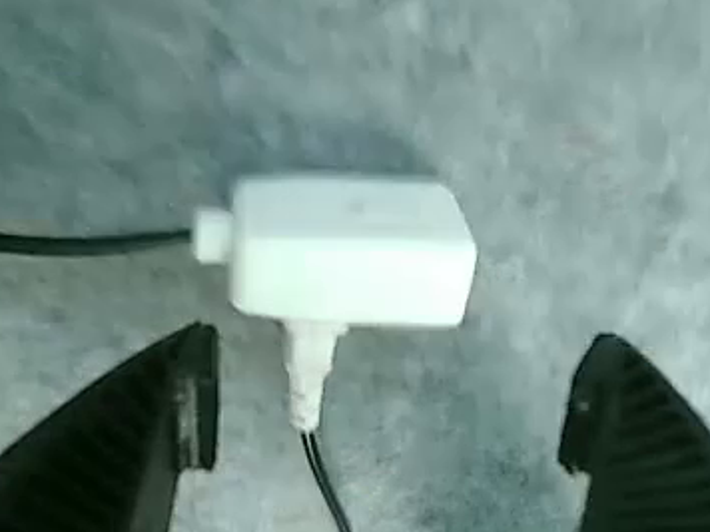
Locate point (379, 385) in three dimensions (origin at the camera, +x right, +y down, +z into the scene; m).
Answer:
(0.006, 0.030, 0.232)

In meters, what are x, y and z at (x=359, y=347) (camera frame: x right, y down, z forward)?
(0.001, 0.020, 0.225)

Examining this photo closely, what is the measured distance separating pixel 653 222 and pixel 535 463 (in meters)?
0.077

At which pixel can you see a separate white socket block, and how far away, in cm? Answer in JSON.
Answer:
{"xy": [352, 250], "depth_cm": 17.3}

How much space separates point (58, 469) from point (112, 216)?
0.107 metres

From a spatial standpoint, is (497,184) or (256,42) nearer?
(256,42)

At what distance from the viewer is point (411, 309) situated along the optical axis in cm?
18.0

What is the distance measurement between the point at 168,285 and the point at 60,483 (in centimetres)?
11.6

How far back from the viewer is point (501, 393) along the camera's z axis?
23.7 centimetres

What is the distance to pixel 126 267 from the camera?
20.5 cm

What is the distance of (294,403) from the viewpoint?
21.4cm

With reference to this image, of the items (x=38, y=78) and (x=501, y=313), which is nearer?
(x=38, y=78)

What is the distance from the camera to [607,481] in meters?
0.098

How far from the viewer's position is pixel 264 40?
177 mm

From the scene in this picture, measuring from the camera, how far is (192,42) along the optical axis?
0.175m

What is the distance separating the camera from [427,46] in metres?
0.181

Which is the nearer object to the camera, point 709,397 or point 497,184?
point 497,184

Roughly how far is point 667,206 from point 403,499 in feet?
0.350
